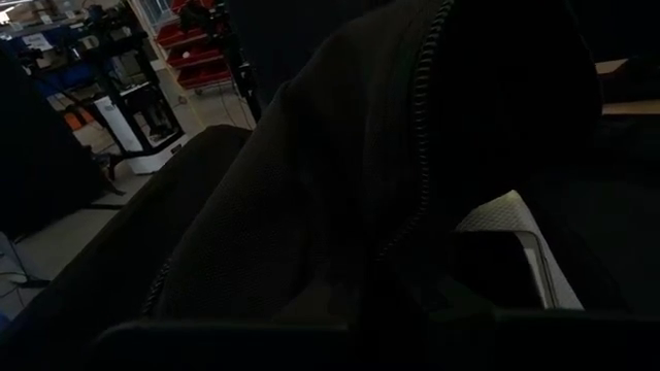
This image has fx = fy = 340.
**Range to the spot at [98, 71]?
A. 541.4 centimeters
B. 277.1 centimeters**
B. 277.1 centimeters

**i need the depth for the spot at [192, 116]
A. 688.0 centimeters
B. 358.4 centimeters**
B. 358.4 centimeters

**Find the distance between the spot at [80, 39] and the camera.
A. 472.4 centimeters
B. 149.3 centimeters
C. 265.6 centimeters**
C. 265.6 centimeters

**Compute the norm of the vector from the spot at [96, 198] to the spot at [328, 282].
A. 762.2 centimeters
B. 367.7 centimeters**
B. 367.7 centimeters

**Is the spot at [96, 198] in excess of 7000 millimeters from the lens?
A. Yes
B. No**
B. No

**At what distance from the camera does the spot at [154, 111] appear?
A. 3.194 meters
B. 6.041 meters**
A. 3.194 meters

